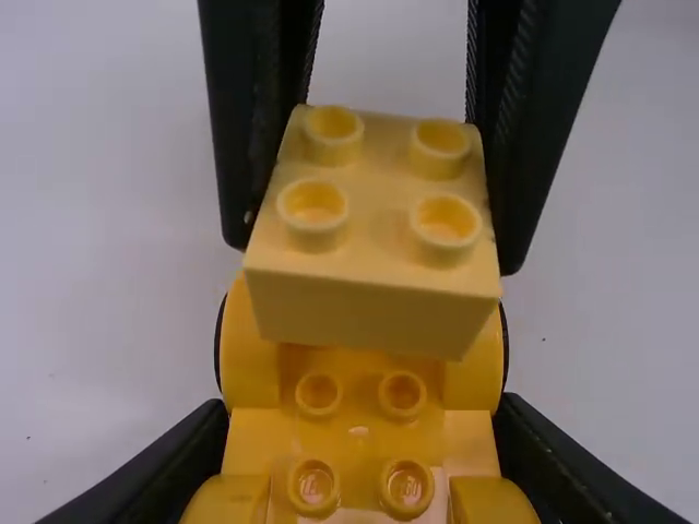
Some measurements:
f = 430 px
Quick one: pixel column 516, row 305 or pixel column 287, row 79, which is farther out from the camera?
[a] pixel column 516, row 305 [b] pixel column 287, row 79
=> a
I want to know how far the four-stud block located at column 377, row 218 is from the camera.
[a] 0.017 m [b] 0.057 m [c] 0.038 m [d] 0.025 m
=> b
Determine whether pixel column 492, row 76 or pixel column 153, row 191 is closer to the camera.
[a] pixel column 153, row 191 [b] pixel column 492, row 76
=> b
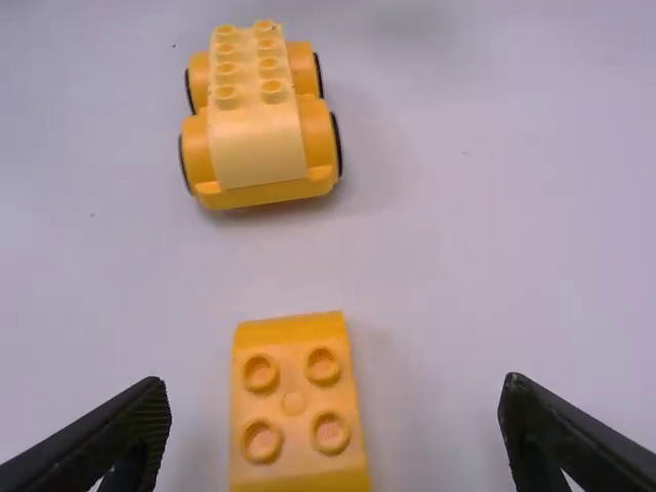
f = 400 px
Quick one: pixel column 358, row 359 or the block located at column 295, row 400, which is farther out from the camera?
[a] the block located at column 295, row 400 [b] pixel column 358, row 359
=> b
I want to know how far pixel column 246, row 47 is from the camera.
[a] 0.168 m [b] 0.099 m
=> a
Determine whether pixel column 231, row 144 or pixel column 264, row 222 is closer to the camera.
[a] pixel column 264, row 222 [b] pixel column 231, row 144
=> b
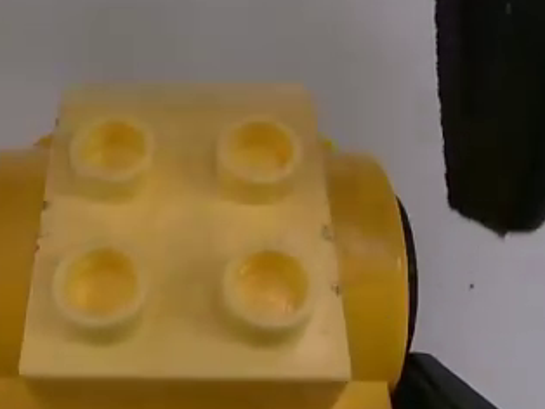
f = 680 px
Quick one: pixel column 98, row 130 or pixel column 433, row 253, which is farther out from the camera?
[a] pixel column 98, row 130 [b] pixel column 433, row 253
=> b
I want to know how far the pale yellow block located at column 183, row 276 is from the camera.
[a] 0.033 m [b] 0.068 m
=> b
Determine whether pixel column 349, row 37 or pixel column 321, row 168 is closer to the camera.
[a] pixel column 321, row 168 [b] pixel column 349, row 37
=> a
